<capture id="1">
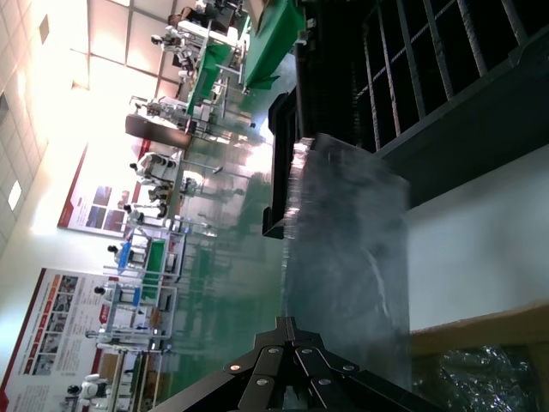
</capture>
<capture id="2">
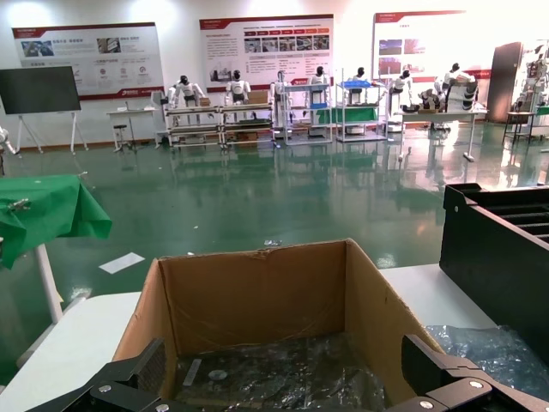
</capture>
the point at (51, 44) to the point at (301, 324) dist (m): 7.0
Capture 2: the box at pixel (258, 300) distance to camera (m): 0.4
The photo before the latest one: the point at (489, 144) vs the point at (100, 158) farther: point at (100, 158)
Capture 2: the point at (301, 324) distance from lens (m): 0.4
